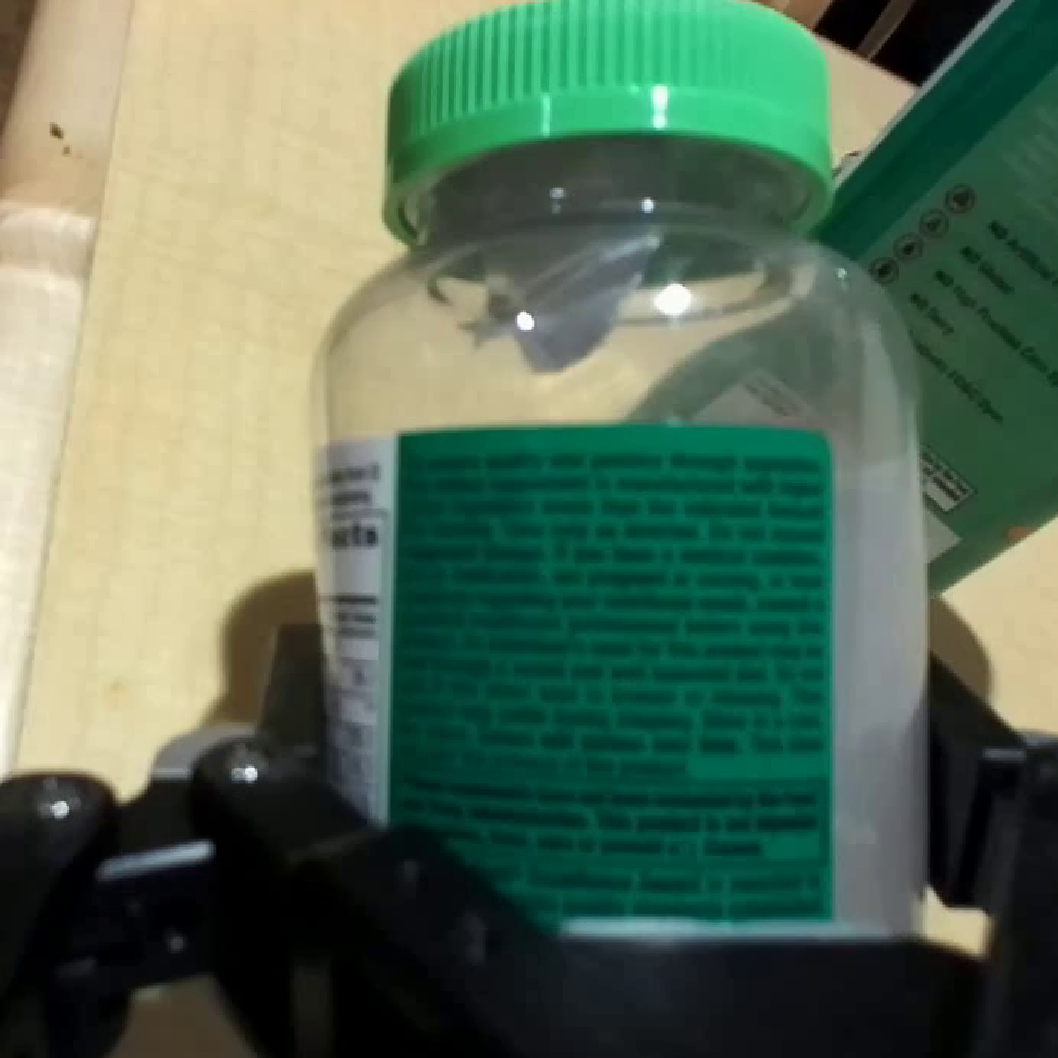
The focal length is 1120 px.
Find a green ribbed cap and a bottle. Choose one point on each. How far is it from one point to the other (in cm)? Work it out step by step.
Green ribbed cap: pixel (546, 71), depth ≈ 12.3 cm
Bottle: pixel (621, 537), depth ≈ 11.0 cm
Offset across the image ≈ 5.2 cm
Depth offset = 12.3 - 11.0 = 1.3 cm
Total distance = sqrt(offset across the image^2 + depth offset^2) = sqrt(5.2^2 + 1.3^2) = 5.4 cm
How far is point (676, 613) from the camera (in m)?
0.109
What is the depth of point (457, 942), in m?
0.086
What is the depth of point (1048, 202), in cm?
21.5
